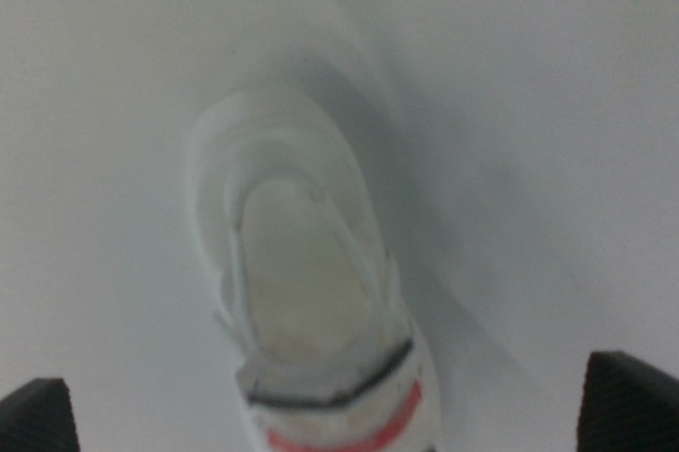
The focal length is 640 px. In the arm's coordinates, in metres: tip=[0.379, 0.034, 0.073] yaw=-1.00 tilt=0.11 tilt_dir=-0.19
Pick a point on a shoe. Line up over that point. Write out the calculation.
Shoe: at (314, 357)
Going straight down, the gripper lands at: (298, 292)
Offset right in the picture ≈ 0.003 m
Offset up in the picture ≈ -0.019 m
Picture right, in the arm's axes = (cos(yaw), sin(yaw)) = (cos(-1.00), sin(-1.00)) = (0.540, -0.841)
Picture up, in the arm's axes = (-sin(yaw), cos(yaw)) = (0.841, 0.540)
Move = offset right × picture right + offset up × picture up = 0.003 × (0.540, -0.841) + (-0.019) × (0.841, 0.540) = (-0.014, -0.013) m
New position = tip + move = (0.379, 0.034) + (-0.014, -0.013) = (0.365, 0.021) m
Distance to move = √((-0.014)² + (-0.013)²) = 0.019 m
Lined up to begin with (within 0.02 m)? 0.019 < 0.02, so yes
